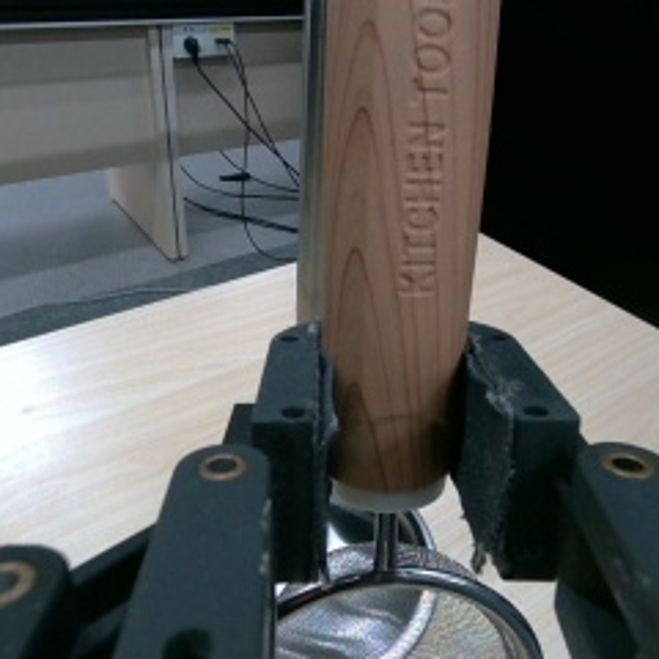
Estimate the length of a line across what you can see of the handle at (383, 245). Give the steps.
Real size ≈ 2.3 cm
Edges: (325, 244), (476, 248)
Size in the image = sqrt((476 - 325)^2 + (248 - 244)^2) = 151 px
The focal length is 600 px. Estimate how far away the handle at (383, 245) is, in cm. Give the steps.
Distance = focal length * real size / size in the image = 600 * 2.3 / 151 = 9.1 cm
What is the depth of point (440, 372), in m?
0.09
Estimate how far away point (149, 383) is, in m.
0.45
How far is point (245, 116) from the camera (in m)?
1.74
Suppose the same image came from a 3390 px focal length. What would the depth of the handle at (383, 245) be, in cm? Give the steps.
Distance = focal length * real size / size in the image = 3390 * 2.3 / 151 = 51.6 cm
